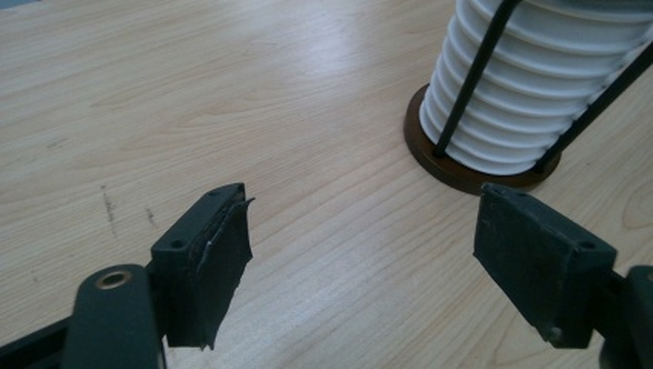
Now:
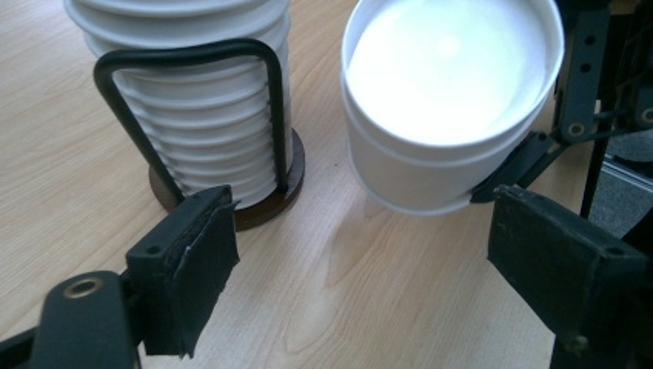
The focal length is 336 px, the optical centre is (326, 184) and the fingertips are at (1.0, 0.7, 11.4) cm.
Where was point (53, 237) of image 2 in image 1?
[316, 149]
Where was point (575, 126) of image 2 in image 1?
out of view
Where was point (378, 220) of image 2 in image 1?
[639, 235]
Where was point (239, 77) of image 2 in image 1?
[633, 28]
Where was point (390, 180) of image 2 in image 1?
out of view
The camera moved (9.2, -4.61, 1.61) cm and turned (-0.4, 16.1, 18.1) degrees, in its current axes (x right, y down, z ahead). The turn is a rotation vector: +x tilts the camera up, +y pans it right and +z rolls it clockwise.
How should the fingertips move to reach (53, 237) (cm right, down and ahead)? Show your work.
In image 1: (316, 149)
Lens distortion: small
Without the rotation = (316, 149) rotated by (0.4, -16.1, -18.1) degrees = (208, 165)
Parallax in x = 208 - 53 = 155 px
Pixels from centre = 208 - 326 = -118 px
Depth = (focal length × move right - pixels from centre × move ahead) / parallax = (336 × 9.2 - (-118) × 1.61) / 155 = (3091.2 - (-189.98)) / 155 = 3281.18 / 155 = 21.2 cm
Right of the camera ≈ -17.5 cm
Down from the camera ≈ 3.4 cm
Offset = (right, down, depth) - fingertips = (-17.5, 3.4, 21.2) - (1.0, 0.7, 11.4) = (-18.5, 2.7, 9.8) cm
Between the fingers? no
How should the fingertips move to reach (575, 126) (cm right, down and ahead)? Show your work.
In image 1: out of view, so can't triangulate
Depth by eye ≈ 13.5 cm
Right of the camera = (x - centre x) × depth / focal length = (575 - 326) × 13.5 / 336 = 10.0 cm
Down from the camera = (y - centre y) × depth / focal length = (126 - 184) × 13.5 / 336 = -2.3 cm
Offset = (right, down, depth) - fingertips = (10.0, -2.3, 13.5) - (1.0, 0.7, 11.4) = (9.0, -3.0, 2.1) cm
Between the fingers? no
